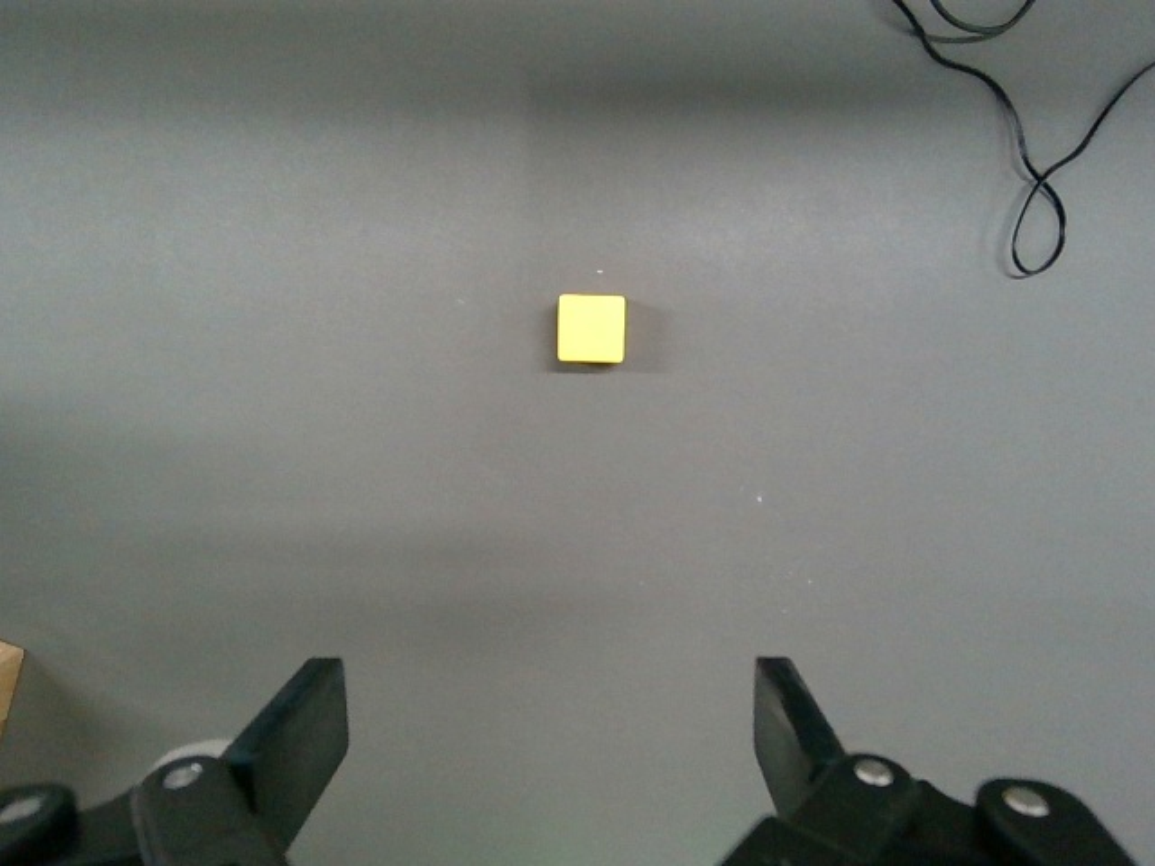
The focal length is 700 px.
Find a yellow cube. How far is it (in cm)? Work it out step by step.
Pixel: (591, 320)
Edge pixels: (558, 329), (625, 329)
Span in the image = 625 − 558 = 67 px
True span ≈ 5.1 cm
Depth = focal length × true span / span in the image = 700 × 5.1 / 67 = 53.3 cm
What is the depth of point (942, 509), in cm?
58.7
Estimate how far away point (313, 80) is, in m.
0.56
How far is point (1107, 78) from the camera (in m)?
0.53
